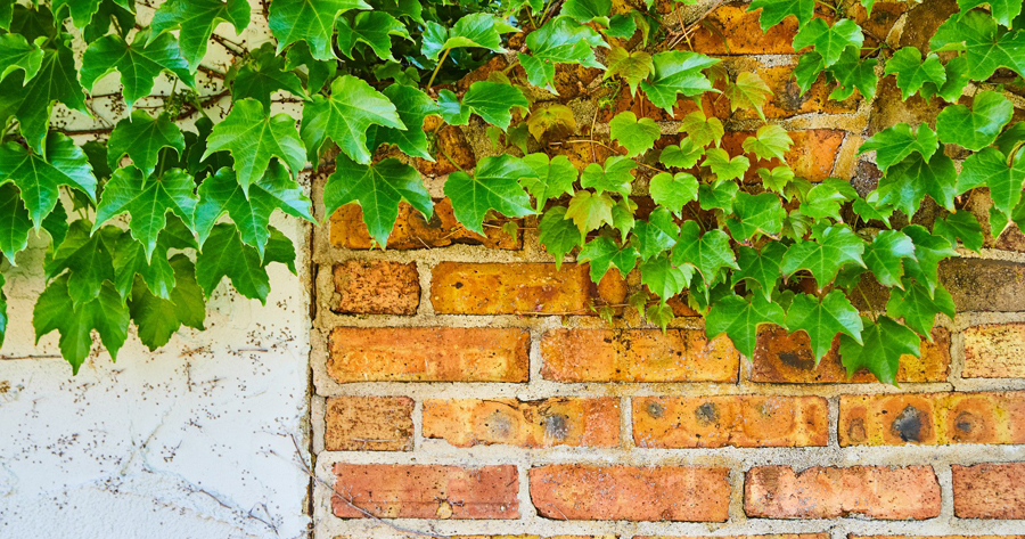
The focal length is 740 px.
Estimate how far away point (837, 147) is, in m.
0.75
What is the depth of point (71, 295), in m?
0.67
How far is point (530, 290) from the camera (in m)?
0.76
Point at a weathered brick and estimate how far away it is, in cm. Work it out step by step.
Position in the image: (427, 354)
Opposite edges: (331, 354), (527, 354)
Apparent size = 527 - 331 = 196 px
Actual size ≈ 20.3 cm
Distance from the camera = focal length * actual size / apparent size = 740 * 20.3 / 196 = 76.6 cm
